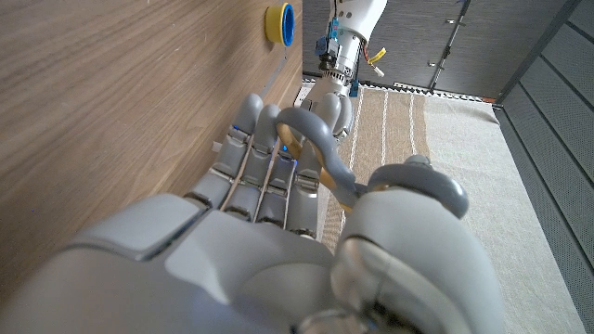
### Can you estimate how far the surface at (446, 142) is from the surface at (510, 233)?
13.1 inches

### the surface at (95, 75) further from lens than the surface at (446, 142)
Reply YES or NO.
NO

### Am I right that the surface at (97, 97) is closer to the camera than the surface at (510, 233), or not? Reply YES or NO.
YES

